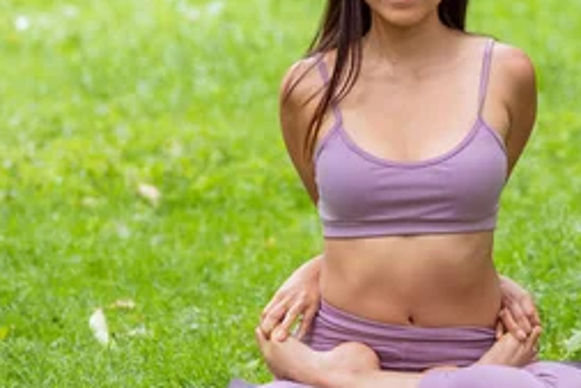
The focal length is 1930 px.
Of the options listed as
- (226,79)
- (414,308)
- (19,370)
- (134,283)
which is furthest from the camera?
(226,79)

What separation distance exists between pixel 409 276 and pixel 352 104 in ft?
1.51

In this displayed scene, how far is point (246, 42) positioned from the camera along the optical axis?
35.7 feet

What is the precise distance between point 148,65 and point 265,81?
0.75m

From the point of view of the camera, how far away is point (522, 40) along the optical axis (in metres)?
11.0

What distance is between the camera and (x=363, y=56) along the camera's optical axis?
483 cm

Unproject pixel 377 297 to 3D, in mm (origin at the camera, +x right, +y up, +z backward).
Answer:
(211, -249, -4668)

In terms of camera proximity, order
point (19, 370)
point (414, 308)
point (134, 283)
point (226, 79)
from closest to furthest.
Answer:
point (414, 308) → point (19, 370) → point (134, 283) → point (226, 79)

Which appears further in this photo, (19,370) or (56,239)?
(56,239)

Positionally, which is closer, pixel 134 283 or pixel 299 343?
pixel 299 343

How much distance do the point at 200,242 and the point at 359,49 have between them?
2.53m

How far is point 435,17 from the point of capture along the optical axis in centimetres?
480

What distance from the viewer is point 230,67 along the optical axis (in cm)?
1021

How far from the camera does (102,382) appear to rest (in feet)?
18.0

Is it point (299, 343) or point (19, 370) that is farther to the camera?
point (19, 370)

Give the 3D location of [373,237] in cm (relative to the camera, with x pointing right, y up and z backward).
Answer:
(20, -11, -467)

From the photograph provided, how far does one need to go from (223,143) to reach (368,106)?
3949 millimetres

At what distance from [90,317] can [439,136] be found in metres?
1.88

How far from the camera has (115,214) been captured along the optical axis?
25.3 feet

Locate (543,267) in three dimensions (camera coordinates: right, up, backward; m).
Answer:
(0.87, -0.25, -6.61)

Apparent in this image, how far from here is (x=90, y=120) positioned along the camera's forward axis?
918 cm

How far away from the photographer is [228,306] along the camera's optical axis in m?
6.34

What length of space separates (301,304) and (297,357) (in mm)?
197
